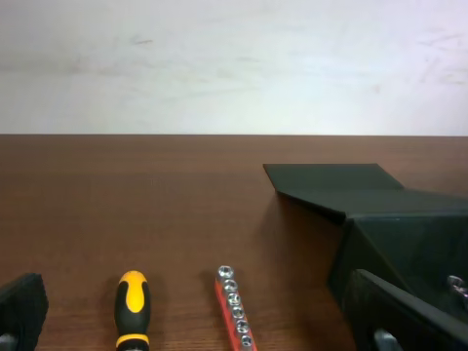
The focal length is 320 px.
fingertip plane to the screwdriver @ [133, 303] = 4.3 in
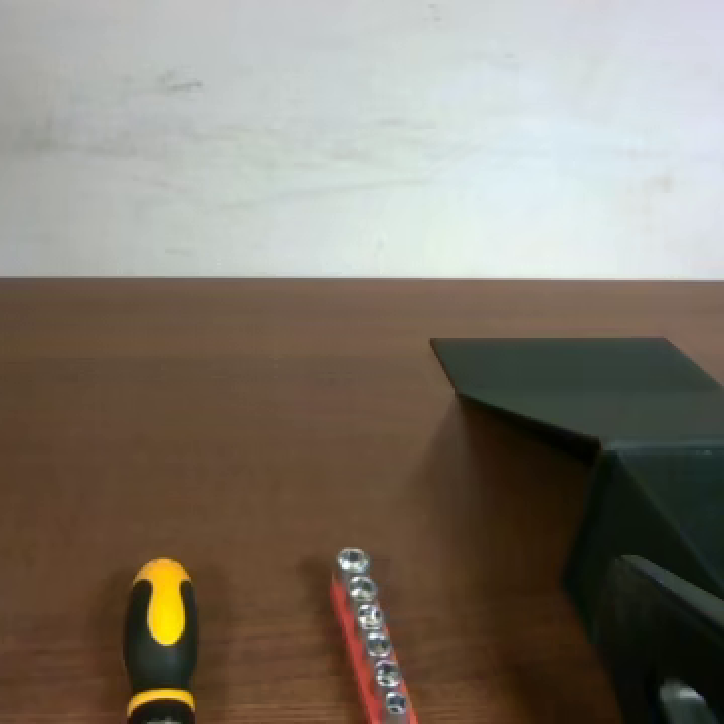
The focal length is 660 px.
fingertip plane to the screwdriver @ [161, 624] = 4.4 in
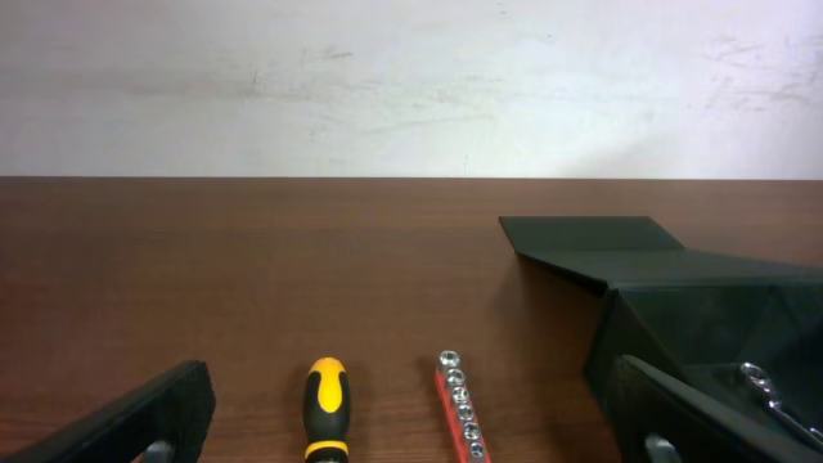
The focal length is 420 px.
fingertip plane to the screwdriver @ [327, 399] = 4.4 in
